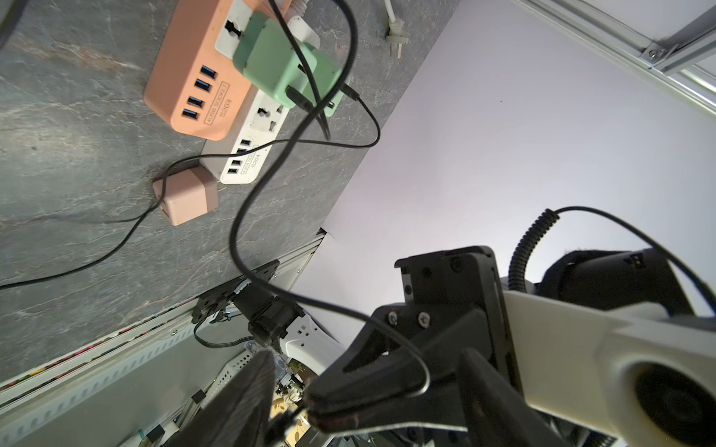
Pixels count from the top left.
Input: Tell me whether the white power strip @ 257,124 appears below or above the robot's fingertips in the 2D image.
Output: In the 2D image, the white power strip @ 257,124 is above the robot's fingertips.
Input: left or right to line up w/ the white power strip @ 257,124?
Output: Relative to the gripper, the white power strip @ 257,124 is on the left.
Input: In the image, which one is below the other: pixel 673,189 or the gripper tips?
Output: In the image, the gripper tips are below pixel 673,189.
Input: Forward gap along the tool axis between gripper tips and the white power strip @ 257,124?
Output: Measured along the approach axis, the fingertips are short of the white power strip @ 257,124 by 195 millimeters.
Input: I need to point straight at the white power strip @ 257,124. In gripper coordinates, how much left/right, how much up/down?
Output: Aligning the claw with the white power strip @ 257,124 in the tool frame takes 100 millimeters left and 56 millimeters up.
